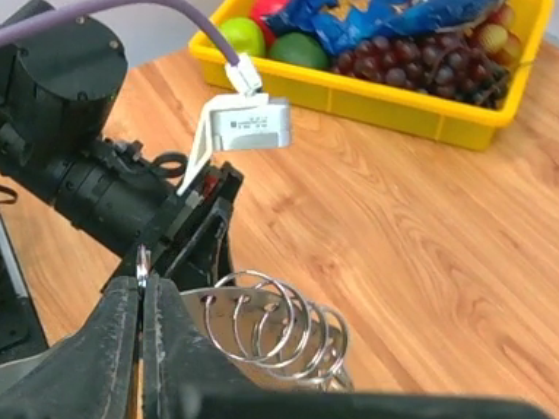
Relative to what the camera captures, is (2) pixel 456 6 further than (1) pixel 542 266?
Yes

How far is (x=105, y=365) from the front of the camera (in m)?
0.086

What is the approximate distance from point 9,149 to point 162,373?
29.6cm

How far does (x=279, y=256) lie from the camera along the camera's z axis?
0.640 m

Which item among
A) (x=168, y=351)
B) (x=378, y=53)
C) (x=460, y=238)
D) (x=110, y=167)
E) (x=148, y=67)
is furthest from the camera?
(x=148, y=67)

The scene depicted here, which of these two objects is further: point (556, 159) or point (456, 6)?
point (556, 159)

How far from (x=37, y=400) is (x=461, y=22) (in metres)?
0.684

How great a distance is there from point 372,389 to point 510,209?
250mm

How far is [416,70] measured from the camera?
28.03 inches

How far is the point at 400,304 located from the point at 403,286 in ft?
0.067

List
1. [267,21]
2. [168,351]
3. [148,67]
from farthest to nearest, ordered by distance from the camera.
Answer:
[148,67] > [267,21] > [168,351]

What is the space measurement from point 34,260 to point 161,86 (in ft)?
1.006

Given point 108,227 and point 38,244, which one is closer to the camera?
point 108,227

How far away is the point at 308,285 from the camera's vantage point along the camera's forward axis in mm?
618

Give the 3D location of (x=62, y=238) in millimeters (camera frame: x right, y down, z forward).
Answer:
(-234, 32, 648)

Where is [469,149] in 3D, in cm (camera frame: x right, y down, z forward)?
(19.9, -6.5, 74.0)

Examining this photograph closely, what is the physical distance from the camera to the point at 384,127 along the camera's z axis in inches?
30.02

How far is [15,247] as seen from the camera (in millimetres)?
638

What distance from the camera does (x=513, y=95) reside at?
70.4 centimetres

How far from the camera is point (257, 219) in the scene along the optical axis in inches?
26.47

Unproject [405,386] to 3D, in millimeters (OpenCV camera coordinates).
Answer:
(101, 147, 555)

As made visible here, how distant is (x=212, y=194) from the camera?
0.361 meters

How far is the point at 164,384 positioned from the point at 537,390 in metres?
0.541
